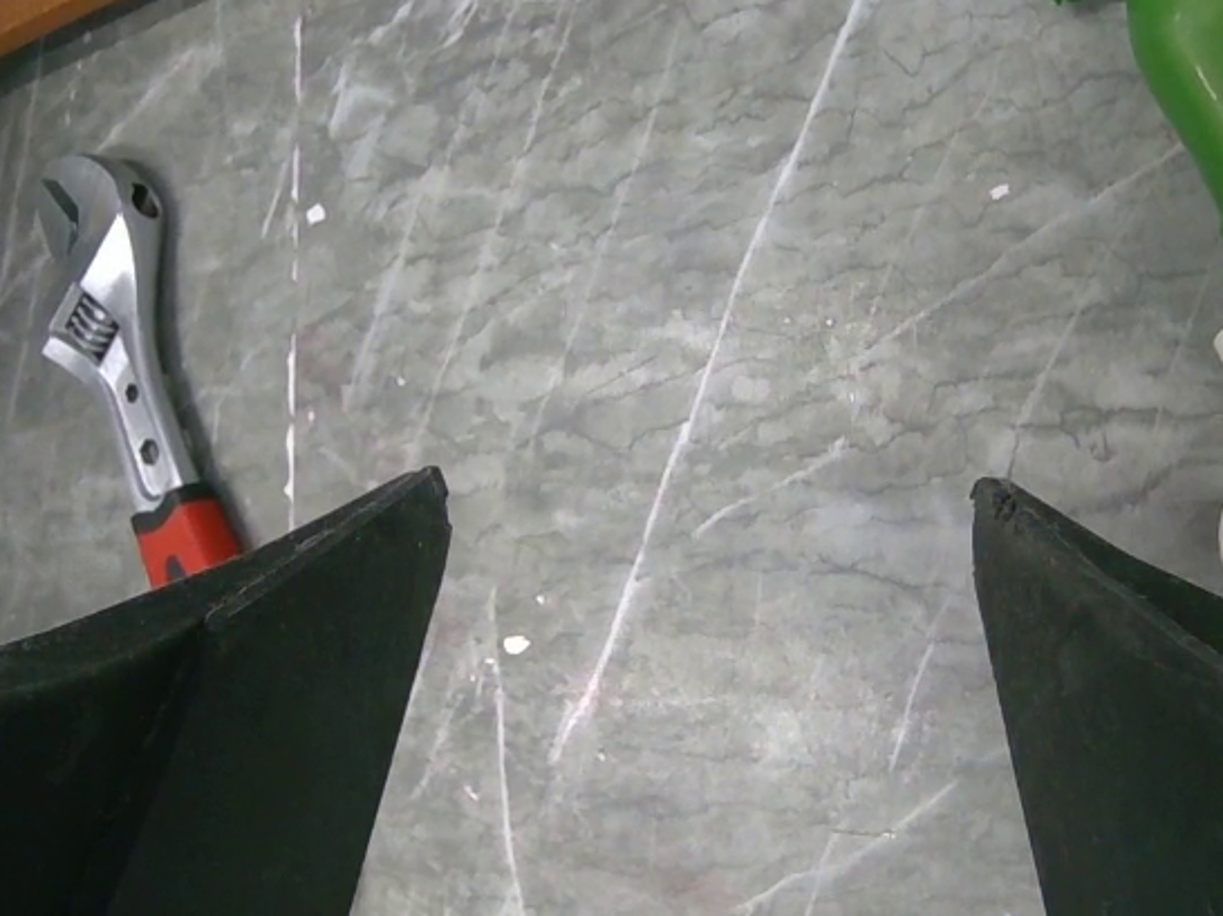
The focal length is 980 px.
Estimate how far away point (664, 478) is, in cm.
24.8
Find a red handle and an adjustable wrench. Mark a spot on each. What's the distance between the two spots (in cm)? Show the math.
Red handle: pixel (184, 534), depth ≈ 29.6 cm
Adjustable wrench: pixel (97, 204), depth ≈ 31.1 cm
Offset in the image plane ≈ 11.0 cm
Depth offset = 31.1 - 29.6 = 1.5 cm
Straight-line distance = sqrt(offset in the image plane^2 + depth offset^2) = sqrt(11.0^2 + 1.5^2) = 11.1 cm
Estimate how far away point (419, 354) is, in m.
0.279
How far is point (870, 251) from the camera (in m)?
0.227
